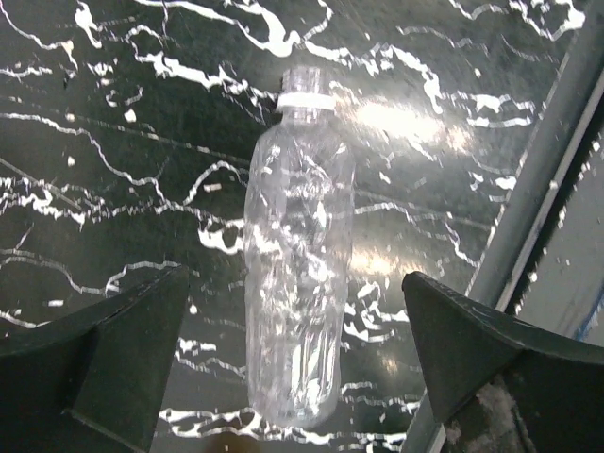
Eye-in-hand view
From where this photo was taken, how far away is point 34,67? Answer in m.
0.214 m

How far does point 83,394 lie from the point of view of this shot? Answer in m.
0.080 m

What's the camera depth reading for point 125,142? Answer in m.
0.229 m

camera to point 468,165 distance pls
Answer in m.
0.249 m

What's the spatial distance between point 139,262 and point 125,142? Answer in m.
0.081 m

